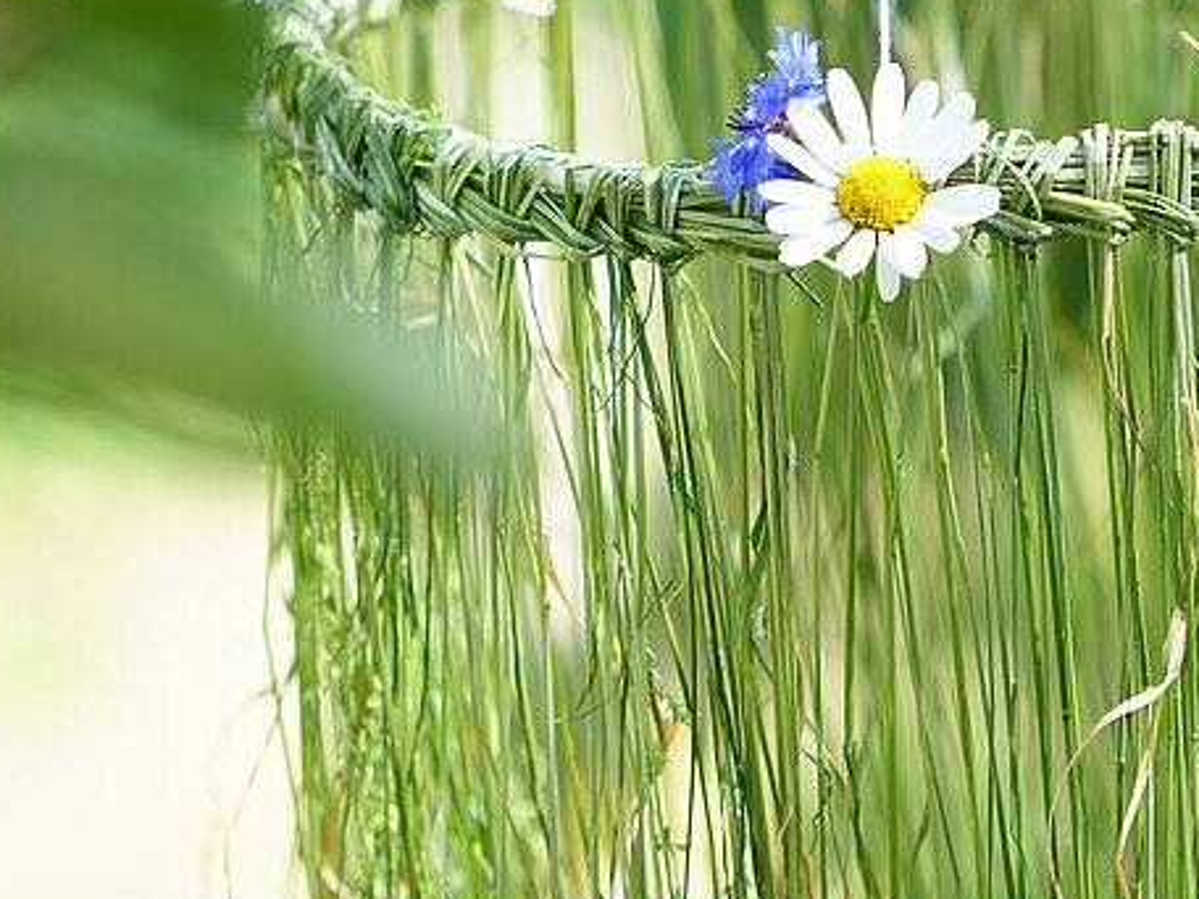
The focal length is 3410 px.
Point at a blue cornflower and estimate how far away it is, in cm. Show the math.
Pixel: (766, 114)
Opposite edges: (724, 198), (805, 32)
Apparent span = sqrt((805 - 724)**2 + (198 - 32)**2) = 185 px
Physical span ~ 3.5 cm
Depth = focal length * physical span / apparent span = 3410 * 3.5 / 185 = 64.5 cm
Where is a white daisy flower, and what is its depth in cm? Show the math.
Pixel: (876, 177)
Opposite edges: (769, 224), (984, 132)
Apparent span = sqrt((984 - 769)**2 + (224 - 132)**2) = 234 px
Physical span ~ 4.2 cm
Depth = focal length * physical span / apparent span = 3410 * 4.2 / 234 = 61.2 cm
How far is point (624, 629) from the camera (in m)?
0.670
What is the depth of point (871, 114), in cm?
62.1
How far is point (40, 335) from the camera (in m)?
0.347
